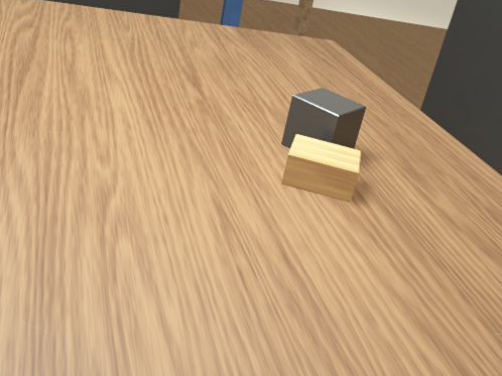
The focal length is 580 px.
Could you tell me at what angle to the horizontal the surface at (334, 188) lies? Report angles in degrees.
90
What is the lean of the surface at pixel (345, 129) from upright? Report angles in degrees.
0
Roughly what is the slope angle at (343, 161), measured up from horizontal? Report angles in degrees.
1
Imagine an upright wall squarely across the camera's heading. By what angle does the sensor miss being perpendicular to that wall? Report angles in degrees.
62
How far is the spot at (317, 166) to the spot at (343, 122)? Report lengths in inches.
2.9
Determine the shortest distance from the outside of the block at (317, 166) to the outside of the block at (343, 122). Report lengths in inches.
0.4
